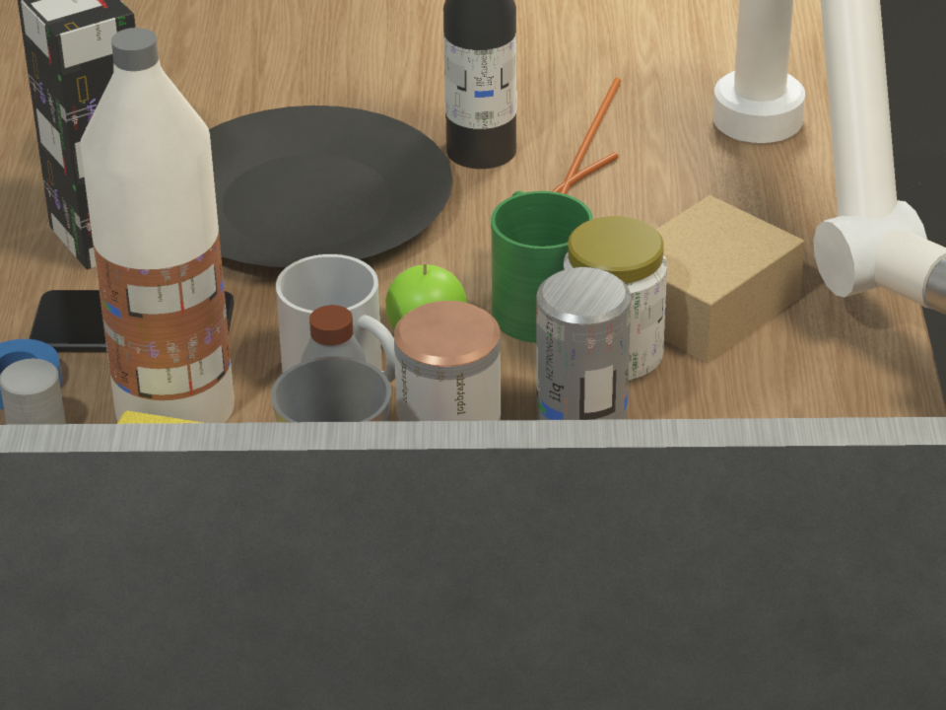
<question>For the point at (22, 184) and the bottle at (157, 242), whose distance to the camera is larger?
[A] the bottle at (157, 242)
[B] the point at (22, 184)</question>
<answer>B</answer>
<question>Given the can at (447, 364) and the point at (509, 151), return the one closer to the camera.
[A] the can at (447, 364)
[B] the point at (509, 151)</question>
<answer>A</answer>
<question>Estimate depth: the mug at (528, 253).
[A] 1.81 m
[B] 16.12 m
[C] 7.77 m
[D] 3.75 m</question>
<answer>A</answer>
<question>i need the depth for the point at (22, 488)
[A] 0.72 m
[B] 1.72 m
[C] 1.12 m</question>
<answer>C</answer>
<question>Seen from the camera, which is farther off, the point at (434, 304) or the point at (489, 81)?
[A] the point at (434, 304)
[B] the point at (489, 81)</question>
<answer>B</answer>
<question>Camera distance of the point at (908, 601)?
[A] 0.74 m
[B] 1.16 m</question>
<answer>B</answer>
